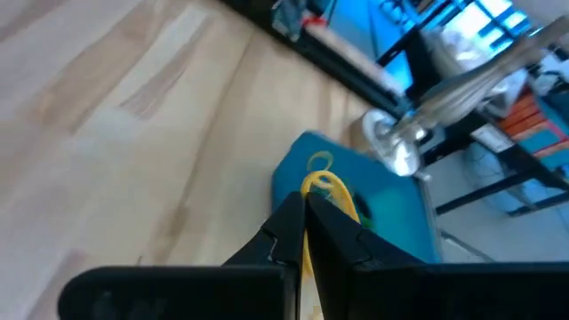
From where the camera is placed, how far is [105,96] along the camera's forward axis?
0.268m

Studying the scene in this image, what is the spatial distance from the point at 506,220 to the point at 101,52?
3634mm

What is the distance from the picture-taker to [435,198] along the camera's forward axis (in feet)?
7.092

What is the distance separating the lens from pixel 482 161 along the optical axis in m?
3.002

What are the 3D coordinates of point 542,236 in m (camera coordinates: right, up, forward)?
(2.874, -0.857, 3.169)

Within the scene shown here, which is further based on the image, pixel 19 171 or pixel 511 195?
pixel 511 195

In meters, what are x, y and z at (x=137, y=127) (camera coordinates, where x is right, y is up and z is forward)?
(-0.136, 0.029, 0.271)

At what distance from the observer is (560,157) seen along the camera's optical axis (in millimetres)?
1195

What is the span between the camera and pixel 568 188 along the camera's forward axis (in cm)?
130.3

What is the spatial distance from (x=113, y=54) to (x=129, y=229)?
18.6 cm

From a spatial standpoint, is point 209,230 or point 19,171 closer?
point 19,171

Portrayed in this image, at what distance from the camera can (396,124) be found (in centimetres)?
44.8

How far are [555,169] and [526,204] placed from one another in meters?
2.110

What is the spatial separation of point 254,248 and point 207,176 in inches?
9.14

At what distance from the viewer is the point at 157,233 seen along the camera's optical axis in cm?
23.4

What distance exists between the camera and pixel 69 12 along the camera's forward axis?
292 mm
